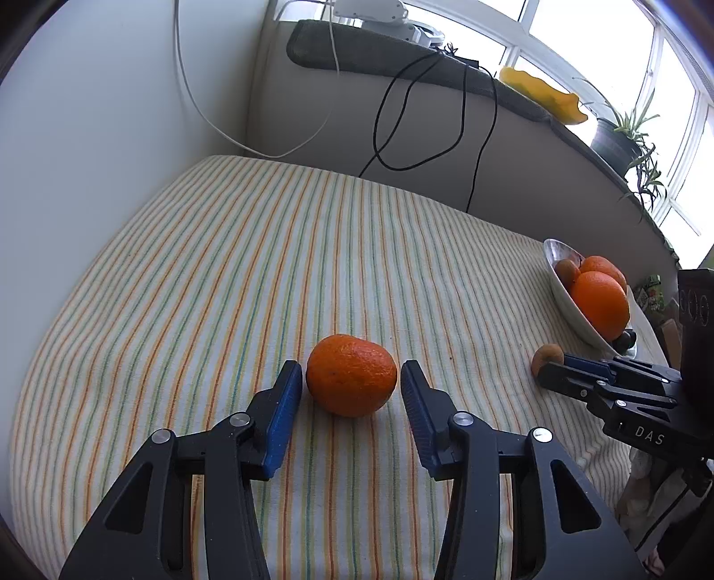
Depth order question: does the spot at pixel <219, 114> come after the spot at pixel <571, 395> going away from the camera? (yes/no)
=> yes
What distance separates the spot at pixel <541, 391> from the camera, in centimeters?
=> 15.4 cm
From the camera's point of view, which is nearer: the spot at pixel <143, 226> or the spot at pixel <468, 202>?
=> the spot at pixel <143, 226>
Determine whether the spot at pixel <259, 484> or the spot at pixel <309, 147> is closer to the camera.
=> the spot at pixel <259, 484>
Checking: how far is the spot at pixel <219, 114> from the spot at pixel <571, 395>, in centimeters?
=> 44.8 cm
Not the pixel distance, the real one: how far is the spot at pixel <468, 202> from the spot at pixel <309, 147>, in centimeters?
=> 29.4 cm
